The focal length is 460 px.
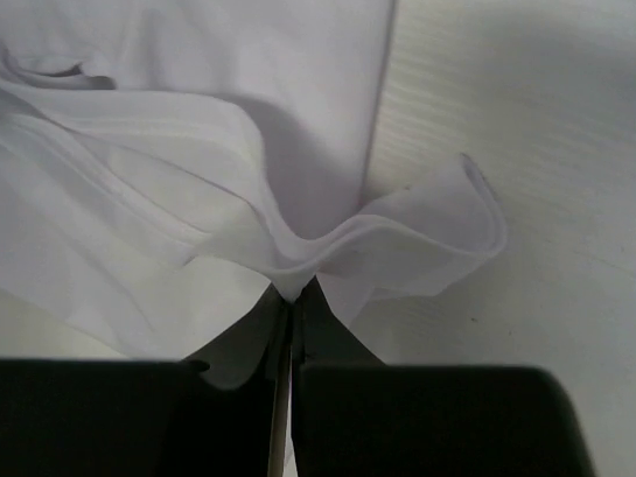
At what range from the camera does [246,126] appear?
0.17 meters

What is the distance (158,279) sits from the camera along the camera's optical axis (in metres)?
0.23

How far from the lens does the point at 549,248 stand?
0.16m

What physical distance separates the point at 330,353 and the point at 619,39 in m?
0.12

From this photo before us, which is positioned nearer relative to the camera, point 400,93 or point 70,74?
point 400,93

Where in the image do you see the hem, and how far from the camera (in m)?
(410, 241), 0.169 m

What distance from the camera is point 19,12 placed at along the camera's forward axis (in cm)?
17.6

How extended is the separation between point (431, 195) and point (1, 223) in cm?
24.4

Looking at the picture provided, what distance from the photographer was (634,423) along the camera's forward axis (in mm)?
175

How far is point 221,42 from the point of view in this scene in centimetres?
16.6

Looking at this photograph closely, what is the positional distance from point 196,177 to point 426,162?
9.4 cm

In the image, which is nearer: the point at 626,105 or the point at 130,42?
the point at 626,105

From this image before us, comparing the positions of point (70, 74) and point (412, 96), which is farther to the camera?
point (70, 74)

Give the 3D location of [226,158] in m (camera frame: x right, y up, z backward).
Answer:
(-0.036, 0.032, -0.181)

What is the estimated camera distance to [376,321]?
0.658ft

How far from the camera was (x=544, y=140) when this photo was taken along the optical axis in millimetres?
144

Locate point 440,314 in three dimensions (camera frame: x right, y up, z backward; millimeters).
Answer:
(50, -31, -187)

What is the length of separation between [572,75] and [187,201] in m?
0.15
